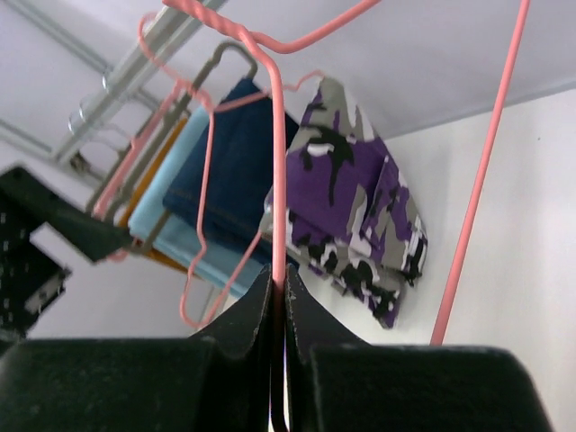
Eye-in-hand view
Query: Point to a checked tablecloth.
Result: not in view
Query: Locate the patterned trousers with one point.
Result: (342, 180)
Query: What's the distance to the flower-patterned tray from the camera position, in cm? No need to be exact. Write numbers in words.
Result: can't see any flower-patterned tray
